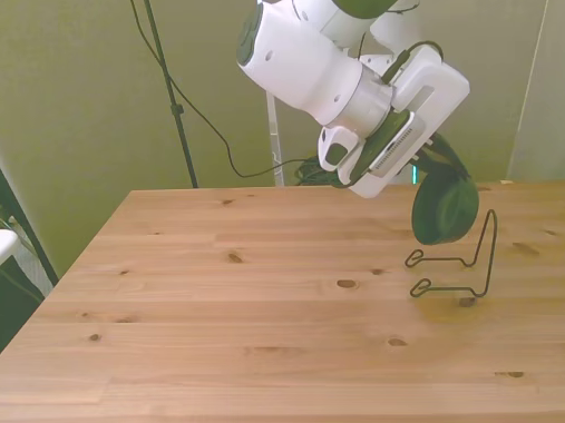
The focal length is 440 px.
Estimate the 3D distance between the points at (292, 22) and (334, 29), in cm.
5.9
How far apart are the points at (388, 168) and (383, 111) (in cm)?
9.4
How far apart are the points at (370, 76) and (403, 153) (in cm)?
11.3
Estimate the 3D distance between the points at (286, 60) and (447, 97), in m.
0.196
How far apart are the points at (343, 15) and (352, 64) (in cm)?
5.2
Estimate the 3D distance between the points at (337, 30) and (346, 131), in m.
0.114
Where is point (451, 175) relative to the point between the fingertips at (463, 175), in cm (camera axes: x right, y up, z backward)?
-2.0, -0.1, 1.5
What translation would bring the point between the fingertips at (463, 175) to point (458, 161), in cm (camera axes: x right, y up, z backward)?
-1.4, 1.5, 2.6
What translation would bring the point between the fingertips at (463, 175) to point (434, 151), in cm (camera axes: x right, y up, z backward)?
-5.1, 2.7, 4.0
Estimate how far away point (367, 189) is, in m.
0.600
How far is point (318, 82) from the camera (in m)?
0.476
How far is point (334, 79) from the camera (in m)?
0.482
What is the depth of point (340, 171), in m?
0.570
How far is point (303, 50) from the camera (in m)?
0.461
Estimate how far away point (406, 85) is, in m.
0.510
